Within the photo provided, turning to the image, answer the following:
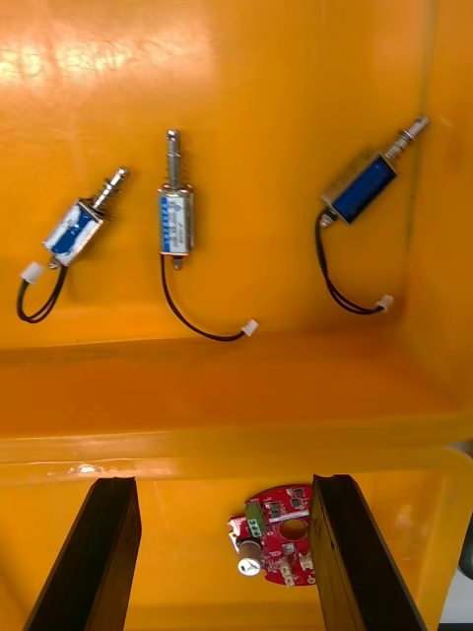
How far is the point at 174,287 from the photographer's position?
7.94 inches

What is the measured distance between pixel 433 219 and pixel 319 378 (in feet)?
0.282

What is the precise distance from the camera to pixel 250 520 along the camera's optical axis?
0.266 meters

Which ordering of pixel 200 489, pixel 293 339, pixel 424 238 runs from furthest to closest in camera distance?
pixel 200 489
pixel 293 339
pixel 424 238

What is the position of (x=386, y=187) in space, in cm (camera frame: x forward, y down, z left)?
(16.3, -5.0, -6.8)

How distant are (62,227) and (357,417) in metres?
0.152

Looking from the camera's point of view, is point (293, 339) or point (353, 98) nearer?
point (353, 98)

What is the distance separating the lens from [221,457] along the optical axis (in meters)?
0.165

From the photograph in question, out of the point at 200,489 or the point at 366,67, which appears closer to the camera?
the point at 366,67

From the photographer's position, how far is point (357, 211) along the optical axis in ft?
0.545

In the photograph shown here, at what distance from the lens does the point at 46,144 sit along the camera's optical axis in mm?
173

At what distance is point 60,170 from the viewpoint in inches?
7.00

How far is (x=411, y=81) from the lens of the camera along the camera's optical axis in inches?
6.20

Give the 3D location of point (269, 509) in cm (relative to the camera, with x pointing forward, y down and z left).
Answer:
(26.8, 14.1, -2.9)

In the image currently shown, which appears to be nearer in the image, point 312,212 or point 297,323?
point 312,212

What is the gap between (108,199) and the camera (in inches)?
7.03

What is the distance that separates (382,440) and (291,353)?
59 mm

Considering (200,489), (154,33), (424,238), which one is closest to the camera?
(154,33)

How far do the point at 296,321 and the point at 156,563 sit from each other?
240 millimetres

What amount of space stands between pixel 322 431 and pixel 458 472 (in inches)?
2.51

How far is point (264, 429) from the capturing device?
15.7cm

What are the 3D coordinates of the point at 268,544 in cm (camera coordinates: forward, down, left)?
(27.7, 17.2, -3.0)

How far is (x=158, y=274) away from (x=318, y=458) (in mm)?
115
